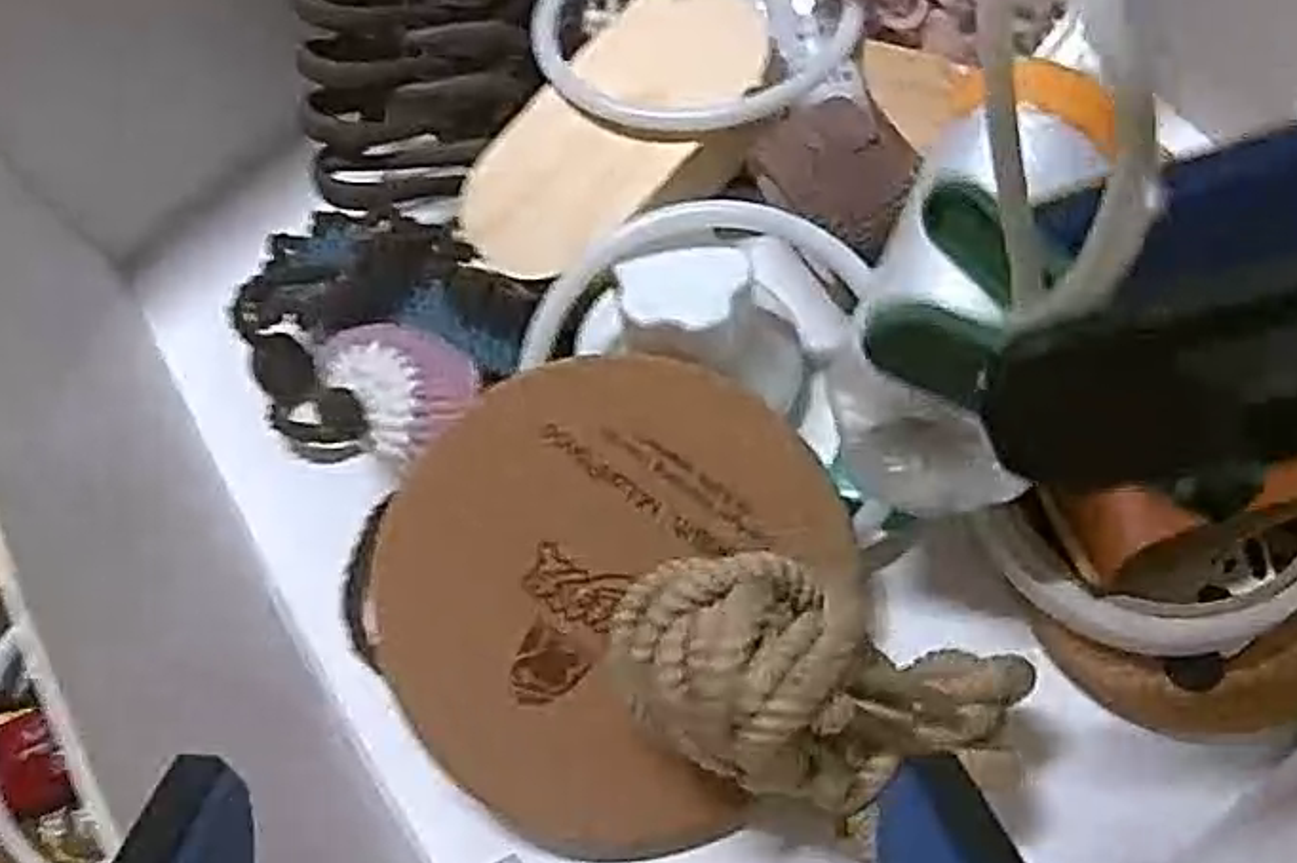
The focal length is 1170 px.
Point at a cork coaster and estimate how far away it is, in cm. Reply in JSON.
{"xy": [582, 472], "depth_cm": 23.4}
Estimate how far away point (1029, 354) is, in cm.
10.7
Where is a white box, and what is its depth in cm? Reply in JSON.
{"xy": [86, 86], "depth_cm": 28.6}
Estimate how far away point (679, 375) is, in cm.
23.6
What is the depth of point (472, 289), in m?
0.265
